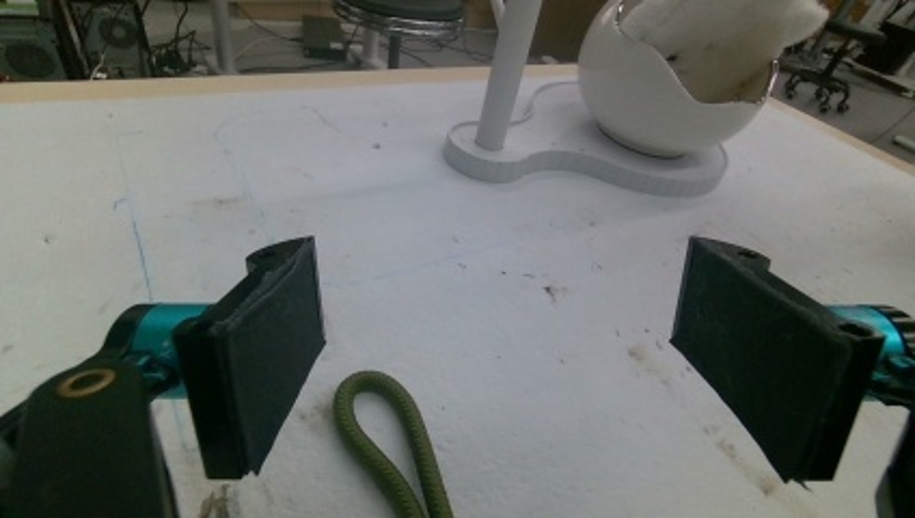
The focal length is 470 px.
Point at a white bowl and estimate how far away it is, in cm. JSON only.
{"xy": [644, 106], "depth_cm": 31.4}
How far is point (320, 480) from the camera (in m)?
0.153
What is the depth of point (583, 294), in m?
0.246
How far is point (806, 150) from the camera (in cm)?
47.9
